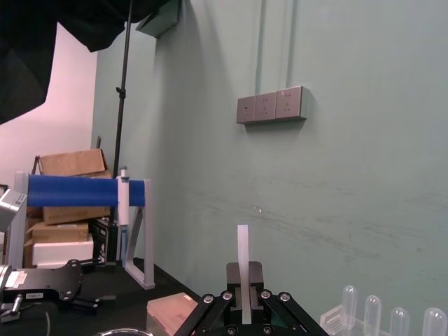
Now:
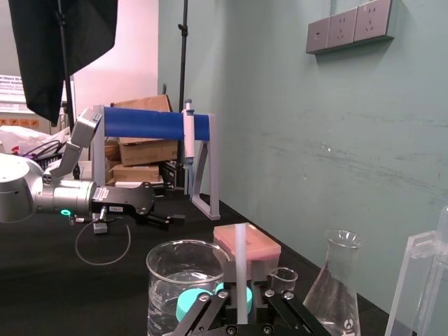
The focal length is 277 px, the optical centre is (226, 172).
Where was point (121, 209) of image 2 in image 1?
[41, 295]
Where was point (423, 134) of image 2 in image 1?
[335, 199]
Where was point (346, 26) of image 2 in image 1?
[269, 105]
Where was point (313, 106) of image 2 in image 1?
[244, 169]
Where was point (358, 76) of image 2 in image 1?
[280, 147]
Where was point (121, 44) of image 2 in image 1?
[52, 94]
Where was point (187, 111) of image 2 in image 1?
[122, 178]
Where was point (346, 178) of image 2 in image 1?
[276, 238]
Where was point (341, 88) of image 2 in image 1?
[268, 156]
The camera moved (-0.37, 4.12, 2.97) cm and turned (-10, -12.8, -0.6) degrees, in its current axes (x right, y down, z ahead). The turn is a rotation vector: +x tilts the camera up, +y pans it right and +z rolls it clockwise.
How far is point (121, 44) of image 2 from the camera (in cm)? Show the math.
Match in image 1: (52, 94)
Lens distortion: small
Without the rotation = (52, 94) rotated by (10, 12.8, 0.6) degrees = (122, 49)
Parallax in y = 49 - 44 = 5 px, too small to triangulate
Estimated depth ≈ 234.6 cm
